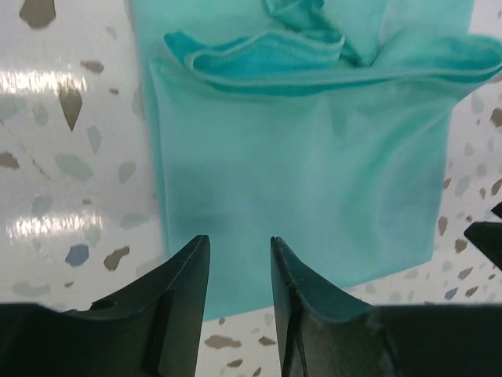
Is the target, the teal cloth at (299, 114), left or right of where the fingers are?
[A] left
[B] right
[B]
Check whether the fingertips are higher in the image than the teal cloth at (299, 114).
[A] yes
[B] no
[B]
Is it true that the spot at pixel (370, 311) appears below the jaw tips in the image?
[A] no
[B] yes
[B]
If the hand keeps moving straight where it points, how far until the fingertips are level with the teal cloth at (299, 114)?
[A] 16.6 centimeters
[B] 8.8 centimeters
[B]
